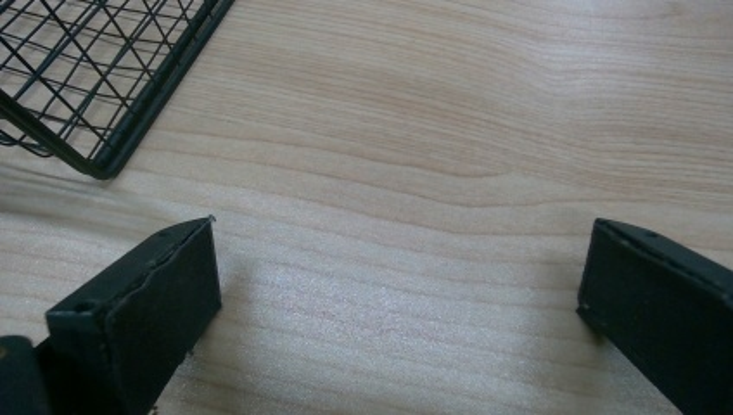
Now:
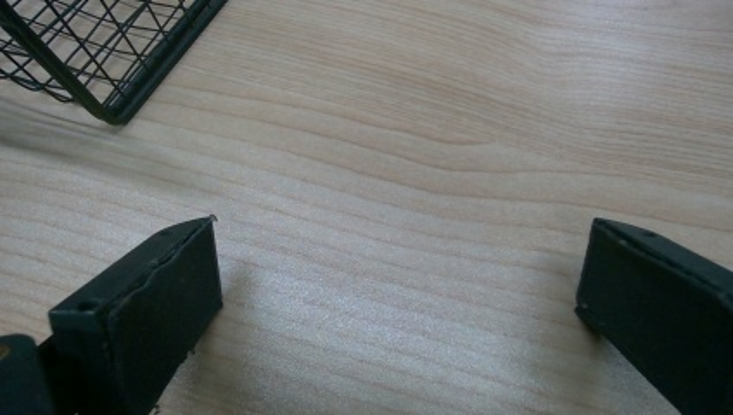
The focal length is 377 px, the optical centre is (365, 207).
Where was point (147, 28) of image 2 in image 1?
[131, 68]
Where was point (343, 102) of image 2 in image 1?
[348, 138]
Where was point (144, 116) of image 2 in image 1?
[135, 166]
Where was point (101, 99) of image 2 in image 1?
[86, 151]
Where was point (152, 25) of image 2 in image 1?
[136, 64]
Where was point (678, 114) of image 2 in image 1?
[694, 130]
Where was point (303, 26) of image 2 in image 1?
[297, 56]
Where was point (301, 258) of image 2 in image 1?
[321, 317]
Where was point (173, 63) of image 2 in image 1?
[162, 104]
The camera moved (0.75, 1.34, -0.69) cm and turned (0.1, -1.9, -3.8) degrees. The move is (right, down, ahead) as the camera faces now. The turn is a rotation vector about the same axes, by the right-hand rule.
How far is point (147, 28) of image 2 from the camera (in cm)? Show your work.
Same point in image 1: (131, 68)
Lens distortion: small
With the camera's turn undone = (131, 68) rotated by (-0.1, 1.9, 3.8) degrees = (158, 57)
Disparity in y = 57 − 28 = 29 px
Pixels from centre = 57 − 207 = -150 px
Depth = (focal length × move down − pixels from centre × move ahead) / disparity = (377 × 1.34 − (-150) × (-0.69)) / 29 = (505.18 − 103.5) / 29 = 401.68 / 29 = 13.9 cm
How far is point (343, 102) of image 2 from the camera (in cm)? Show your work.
Same point in image 1: (348, 138)
Lens distortion: small
With the camera's turn undone = (348, 138) rotated by (-0.1, 1.9, 3.8) degrees = (365, 138)
Disparity in y = 138 − 102 = 36 px
Pixels from centre = 138 − 207 = -69 px
Depth = (focal length × move down − pixels from centre × move ahead) / disparity = (377 × 1.34 − (-69) × (-0.69)) / 36 = (505.18 − 47.61) / 36 = 457.57 / 36 = 12.7 cm
